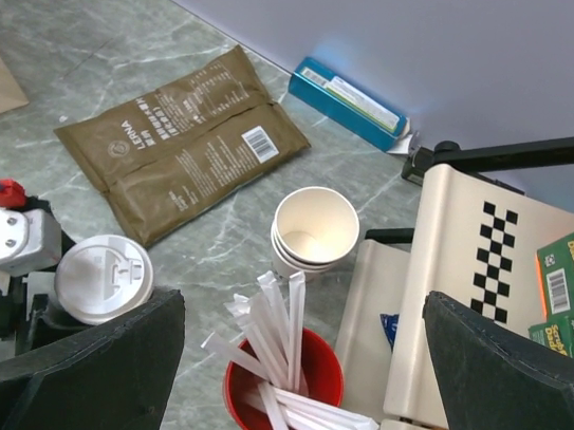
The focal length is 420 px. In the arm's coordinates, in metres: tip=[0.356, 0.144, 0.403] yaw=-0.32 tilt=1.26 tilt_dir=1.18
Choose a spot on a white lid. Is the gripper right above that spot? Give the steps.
White lid: pixel (104, 274)
Where the gripper would land: (255, 366)
Offset right in the picture ≈ -0.150 m
Offset up in the picture ≈ 0.081 m
Picture right, in the arm's axes = (cos(yaw), sin(yaw)) = (cos(-0.32), sin(-0.32)) = (0.949, -0.315)
Picture up, in the arm's axes = (-sin(yaw), cos(yaw)) = (0.315, 0.949)
Move = offset right · picture right + offset up · picture up = -0.150 · (0.949, -0.315) + 0.081 · (0.315, 0.949) = (-0.117, 0.124) m
New position = tip + move = (0.356, 0.144) + (-0.117, 0.124) = (0.239, 0.268) m
Distance to move = √((-0.117)² + 0.124²) = 0.170 m
Lined up (within 0.02 m)? 0.170 ≥ 0.02, so no
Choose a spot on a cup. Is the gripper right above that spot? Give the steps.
Cup: pixel (315, 226)
Where the gripper would land: (255, 366)
Offset right in the picture ≈ 0.066 m
Offset up in the picture ≈ 0.170 m
Picture right, in the arm's axes = (cos(yaw), sin(yaw)) = (cos(-0.32), sin(-0.32)) = (0.949, -0.315)
Picture up, in the arm's axes = (-sin(yaw), cos(yaw)) = (0.315, 0.949)
Move = offset right · picture right + offset up · picture up = 0.066 · (0.949, -0.315) + 0.170 · (0.315, 0.949) = (0.116, 0.141) m
New position = tip + move = (0.356, 0.144) + (0.116, 0.141) = (0.472, 0.285) m
Distance to move = √(0.116² + 0.141²) = 0.183 m
Lined up (within 0.02 m)? 0.183 ≥ 0.02, so no
